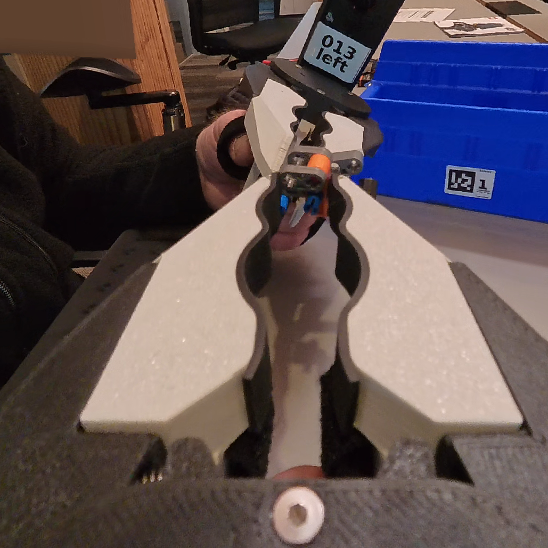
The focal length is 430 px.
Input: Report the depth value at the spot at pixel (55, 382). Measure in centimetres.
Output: 7.4 centimetres
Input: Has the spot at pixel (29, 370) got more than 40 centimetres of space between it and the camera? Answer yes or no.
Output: no
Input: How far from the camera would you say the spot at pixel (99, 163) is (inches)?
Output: 15.6 inches
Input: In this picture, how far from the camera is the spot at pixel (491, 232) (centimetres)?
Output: 35.3 centimetres
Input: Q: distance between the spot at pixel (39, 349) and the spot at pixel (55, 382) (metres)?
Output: 0.246 metres
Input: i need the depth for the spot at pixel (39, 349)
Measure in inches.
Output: 11.5 inches
